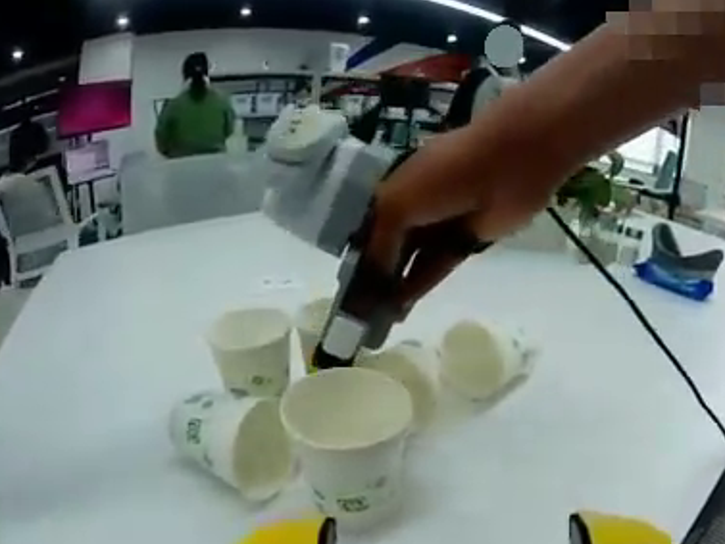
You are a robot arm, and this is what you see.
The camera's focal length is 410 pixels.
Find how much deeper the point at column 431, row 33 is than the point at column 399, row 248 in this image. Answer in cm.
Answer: 483.1 centimeters
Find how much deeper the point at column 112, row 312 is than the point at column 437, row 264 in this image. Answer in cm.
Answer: 28.9 centimeters
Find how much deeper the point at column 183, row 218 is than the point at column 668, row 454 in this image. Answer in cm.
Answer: 83.4 centimeters
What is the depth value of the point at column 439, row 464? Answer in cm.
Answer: 28.4 centimeters
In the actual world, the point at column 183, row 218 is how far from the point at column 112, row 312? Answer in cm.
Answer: 58.5 centimeters
